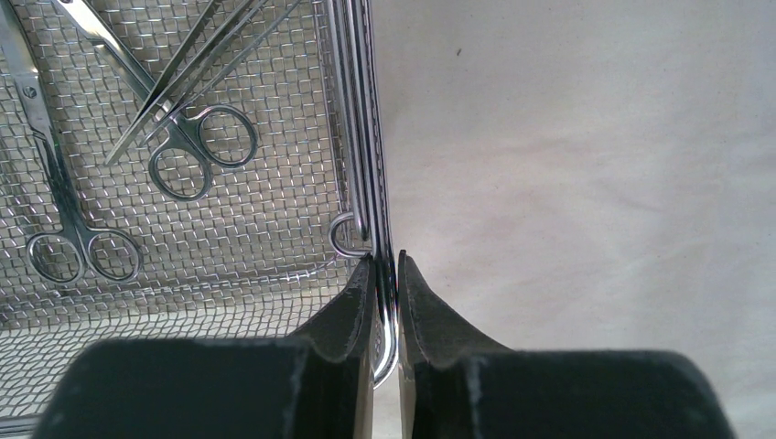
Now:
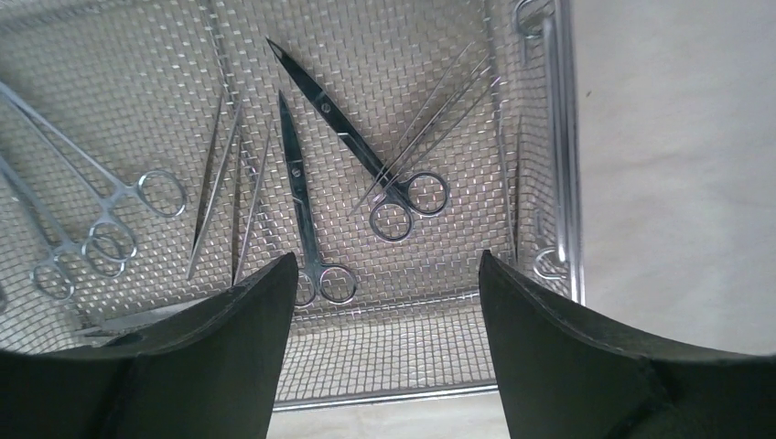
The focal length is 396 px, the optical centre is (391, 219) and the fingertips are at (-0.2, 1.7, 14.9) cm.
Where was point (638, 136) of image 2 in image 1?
[517, 111]
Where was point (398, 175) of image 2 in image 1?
[182, 107]
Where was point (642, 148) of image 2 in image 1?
[522, 127]
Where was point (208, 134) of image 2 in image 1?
out of view
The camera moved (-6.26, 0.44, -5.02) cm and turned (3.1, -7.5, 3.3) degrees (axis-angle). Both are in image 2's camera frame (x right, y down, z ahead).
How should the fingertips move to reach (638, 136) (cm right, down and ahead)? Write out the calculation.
Same point in image 1: (517, 111)
Lens distortion: small
Without the rotation = (517, 111) rotated by (-3.1, 7.5, -3.3) degrees = (568, 120)
Parallax in x = 568 - 638 = -70 px
Pixels from centre = 568 - 391 = 177 px
Depth = (focal length * move right - pixels from centre * move ahead) / parallax = (396 * (-6.26) - 177 * (-5.02)) / (-70) = (-2478.96 - (-888.54)) / (-70) = -1590.42 / (-70) = 22.7 cm
Right of the camera = (x - centre x) * depth / focal length = (638 - 391) * 22.7 / 396 = 14.2 cm
Down from the camera = (y - centre y) * depth / focal length = (136 - 219) * 22.7 / 396 = -4.8 cm
From the fingertips = (right, down, depth) - fingertips = (14.2, -4.8, 22.7) - (-0.2, 1.7, 14.9) = (14.4, -6.5, 7.8) cm
Between the fingers? no
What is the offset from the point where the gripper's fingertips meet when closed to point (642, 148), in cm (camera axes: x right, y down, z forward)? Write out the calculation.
Same point in image 1: (522, 127)
Lens distortion: small
Without the rotation = (522, 127) rotated by (-3.1, 7.5, -3.3) degrees = (575, 136)
Parallax in x = 575 - 642 = -67 px
Pixels from centre = 575 - 391 = 184 px
Depth = (focal length * move right - pixels from centre * move ahead) / parallax = (396 * (-6.26) - 184 * (-5.02)) / (-67) = (-2478.96 - (-923.68)) / (-67) = -1555.28 / (-67) = 23.2 cm
Right of the camera ~ 14.9 cm
Down from the camera ~ -4.2 cm
From the fingertips = (right, down, depth) - fingertips = (14.9, -4.2, 23.2) - (-0.2, 1.7, 14.9) = (15.1, -5.9, 8.3) cm
Between the fingers? no
